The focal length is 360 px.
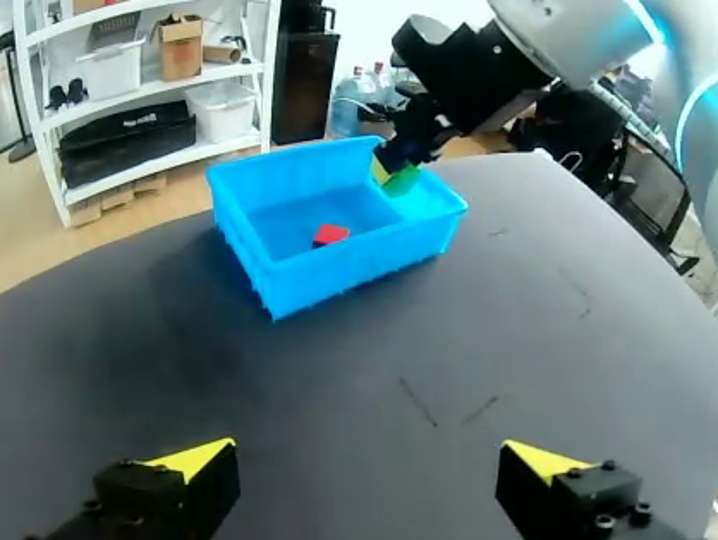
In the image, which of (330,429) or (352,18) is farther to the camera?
(352,18)

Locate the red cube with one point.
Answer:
[332, 234]

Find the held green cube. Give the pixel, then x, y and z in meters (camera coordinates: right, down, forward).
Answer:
(399, 177), at (0.035, -0.083, 0.315)

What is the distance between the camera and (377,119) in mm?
1988

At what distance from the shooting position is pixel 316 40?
1638mm

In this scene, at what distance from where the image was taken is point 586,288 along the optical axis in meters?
0.43

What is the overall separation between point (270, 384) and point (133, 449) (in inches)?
4.93

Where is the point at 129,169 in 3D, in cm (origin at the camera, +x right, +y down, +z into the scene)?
(-108.4, -51.1, 143.0)

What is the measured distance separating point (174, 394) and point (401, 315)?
21.5 centimetres

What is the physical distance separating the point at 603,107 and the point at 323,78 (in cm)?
149.7

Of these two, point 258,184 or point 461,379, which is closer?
point 461,379

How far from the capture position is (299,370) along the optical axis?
11.10 inches

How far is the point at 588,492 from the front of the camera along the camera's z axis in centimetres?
5.5

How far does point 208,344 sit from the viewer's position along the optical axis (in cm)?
28.4

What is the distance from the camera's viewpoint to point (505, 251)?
0.44m

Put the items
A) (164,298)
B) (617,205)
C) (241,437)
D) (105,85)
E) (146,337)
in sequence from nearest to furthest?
(241,437), (146,337), (164,298), (105,85), (617,205)

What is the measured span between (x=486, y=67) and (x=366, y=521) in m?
0.32

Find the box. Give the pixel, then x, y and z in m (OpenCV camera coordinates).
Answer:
[291,277], at (-0.054, 0.006, 0.285)

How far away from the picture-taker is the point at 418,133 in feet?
0.87

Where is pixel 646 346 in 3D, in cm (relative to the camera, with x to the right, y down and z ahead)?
(39.4, 9.1, 37.1)
